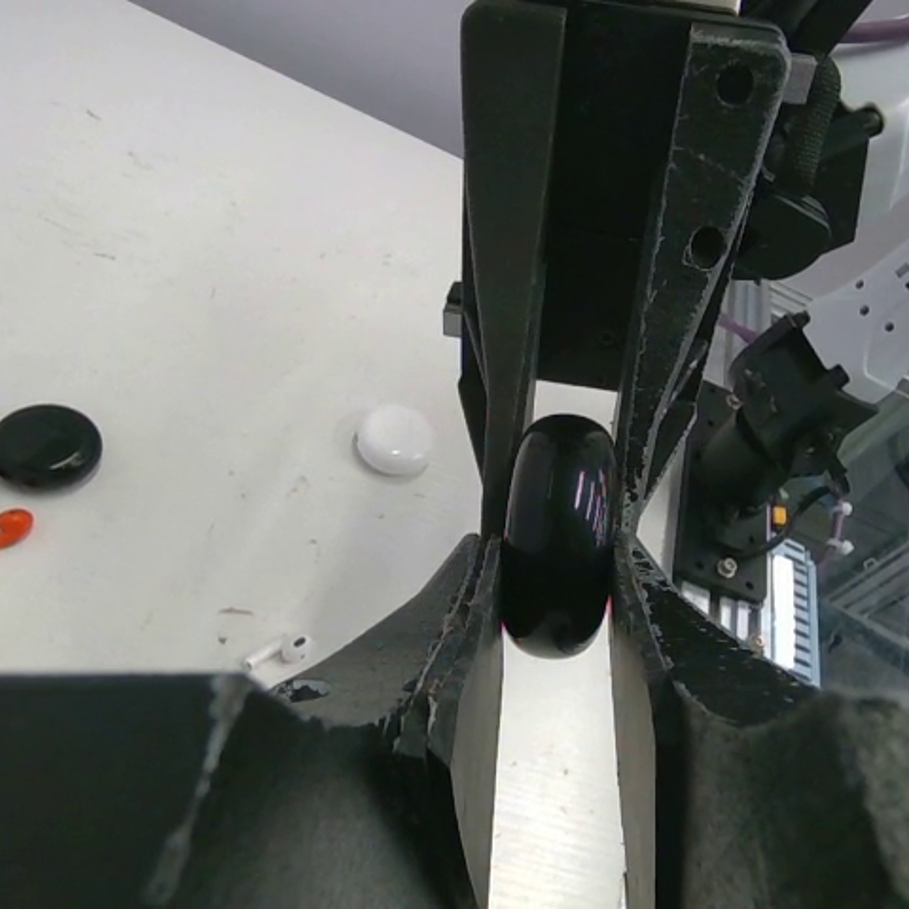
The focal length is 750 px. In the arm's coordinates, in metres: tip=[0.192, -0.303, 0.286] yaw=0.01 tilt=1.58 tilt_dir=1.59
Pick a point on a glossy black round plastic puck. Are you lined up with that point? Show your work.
Glossy black round plastic puck: at (46, 445)
Where the gripper would land if lowered straight down: (558, 551)
Error right in the image: about -0.192 m
Error up in the image: about 0.162 m
Image right, in the arm's axes = (cos(yaw), sin(yaw)) = (cos(0.01), sin(0.01)) = (1.000, 0.010)
Image up, in the arm's axes = (-sin(yaw), cos(yaw)) = (-0.010, 1.000)
Move = error right * image right + error up * image up = -0.192 * (1.000, 0.010) + 0.162 * (-0.010, 1.000) = (-0.194, 0.160) m
Target = tip + move = (0.192, -0.303) + (-0.194, 0.160) = (-0.002, -0.143) m
Length of the move = sqrt((-0.194)^2 + 0.160^2) = 0.251 m
Lined up (within 0.02 m)? 0.251 >= 0.02, so no
